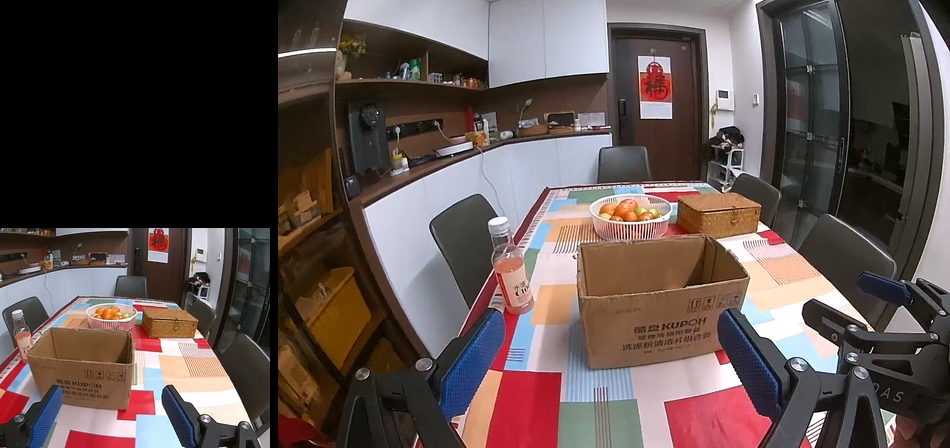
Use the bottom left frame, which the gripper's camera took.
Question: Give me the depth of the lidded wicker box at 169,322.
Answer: Roughly 67.8 centimeters from the viewpoint.

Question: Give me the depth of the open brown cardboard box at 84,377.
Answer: Roughly 29.1 centimeters from the viewpoint.

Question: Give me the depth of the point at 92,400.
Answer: Roughly 33.0 centimeters from the viewpoint.

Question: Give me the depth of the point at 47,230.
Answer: Roughly 156.4 centimeters from the viewpoint.

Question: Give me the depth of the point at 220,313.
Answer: Roughly 184.8 centimeters from the viewpoint.

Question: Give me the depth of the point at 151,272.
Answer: Roughly 239.0 centimeters from the viewpoint.

